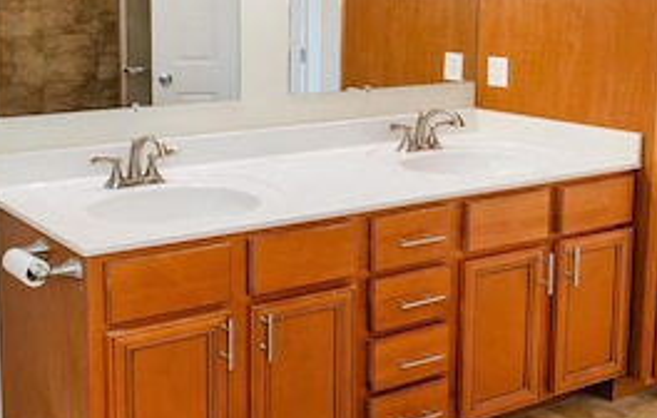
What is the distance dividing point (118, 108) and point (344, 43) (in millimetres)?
860

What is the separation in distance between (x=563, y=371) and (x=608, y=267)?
36cm

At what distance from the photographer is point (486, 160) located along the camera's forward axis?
357 centimetres

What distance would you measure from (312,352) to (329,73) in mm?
1084

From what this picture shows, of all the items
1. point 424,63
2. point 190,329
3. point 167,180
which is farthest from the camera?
point 424,63

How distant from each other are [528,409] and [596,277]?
1.61ft

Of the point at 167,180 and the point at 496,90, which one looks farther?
the point at 496,90

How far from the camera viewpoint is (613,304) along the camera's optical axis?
345cm

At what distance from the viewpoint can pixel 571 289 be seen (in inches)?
130

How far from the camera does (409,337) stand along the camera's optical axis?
2924 millimetres

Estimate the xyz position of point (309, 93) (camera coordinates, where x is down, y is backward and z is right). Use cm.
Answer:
(-38, -339, -7)

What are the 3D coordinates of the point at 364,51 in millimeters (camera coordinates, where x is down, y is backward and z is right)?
(-533, -3496, 115)

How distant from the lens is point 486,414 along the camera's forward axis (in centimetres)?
317

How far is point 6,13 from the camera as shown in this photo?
106 inches

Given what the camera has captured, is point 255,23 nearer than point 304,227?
No

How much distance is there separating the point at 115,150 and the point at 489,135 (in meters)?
1.47

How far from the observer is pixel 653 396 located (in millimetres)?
3667

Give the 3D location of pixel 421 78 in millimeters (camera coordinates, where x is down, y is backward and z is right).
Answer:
(-462, -3691, 321)

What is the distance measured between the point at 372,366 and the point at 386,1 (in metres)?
1.32

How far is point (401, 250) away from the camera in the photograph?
2861mm

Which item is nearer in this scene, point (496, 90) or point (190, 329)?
point (190, 329)

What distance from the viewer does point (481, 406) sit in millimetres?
3149

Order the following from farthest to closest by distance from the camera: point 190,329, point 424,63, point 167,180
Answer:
point 424,63 → point 167,180 → point 190,329
